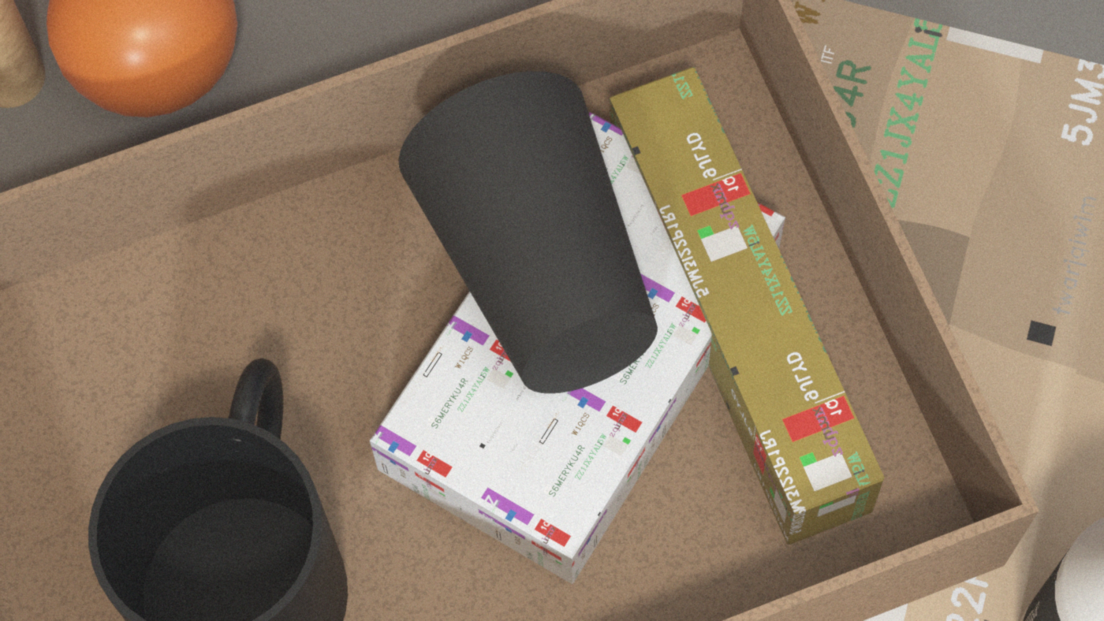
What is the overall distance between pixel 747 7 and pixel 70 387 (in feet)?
1.047

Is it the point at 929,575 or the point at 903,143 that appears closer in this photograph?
the point at 929,575

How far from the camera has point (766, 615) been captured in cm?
81.7

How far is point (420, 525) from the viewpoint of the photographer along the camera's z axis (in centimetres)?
90.6

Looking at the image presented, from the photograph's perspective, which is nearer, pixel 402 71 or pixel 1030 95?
pixel 402 71

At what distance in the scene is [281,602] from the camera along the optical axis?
79.8 cm

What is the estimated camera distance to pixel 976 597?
2.935ft

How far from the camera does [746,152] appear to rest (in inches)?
37.92

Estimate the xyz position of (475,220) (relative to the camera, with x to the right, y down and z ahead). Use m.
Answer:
(-0.029, -0.034, 0.861)

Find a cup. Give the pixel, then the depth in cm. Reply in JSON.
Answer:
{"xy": [533, 227], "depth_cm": 85.0}

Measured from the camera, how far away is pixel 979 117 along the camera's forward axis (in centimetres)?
97.1

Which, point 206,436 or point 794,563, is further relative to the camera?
point 794,563

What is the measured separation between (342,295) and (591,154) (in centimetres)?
13.1

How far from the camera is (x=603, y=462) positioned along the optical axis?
87.3cm

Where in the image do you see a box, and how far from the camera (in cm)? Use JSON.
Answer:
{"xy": [750, 312], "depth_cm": 88.8}

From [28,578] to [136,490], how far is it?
0.087 metres

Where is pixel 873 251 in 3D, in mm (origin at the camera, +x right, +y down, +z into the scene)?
(126, -23, 904)

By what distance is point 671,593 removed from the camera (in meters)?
0.894

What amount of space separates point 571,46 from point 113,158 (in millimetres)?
191
